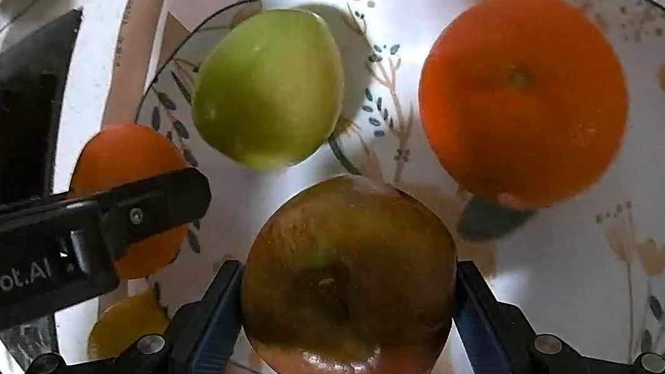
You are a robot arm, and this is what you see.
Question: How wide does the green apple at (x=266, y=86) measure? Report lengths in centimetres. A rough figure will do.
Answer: 6

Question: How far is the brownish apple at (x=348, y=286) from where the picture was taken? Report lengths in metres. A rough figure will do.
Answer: 0.08

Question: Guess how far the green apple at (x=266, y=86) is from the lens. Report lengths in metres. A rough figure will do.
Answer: 0.12

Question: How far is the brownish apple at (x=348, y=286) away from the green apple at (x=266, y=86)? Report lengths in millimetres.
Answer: 65

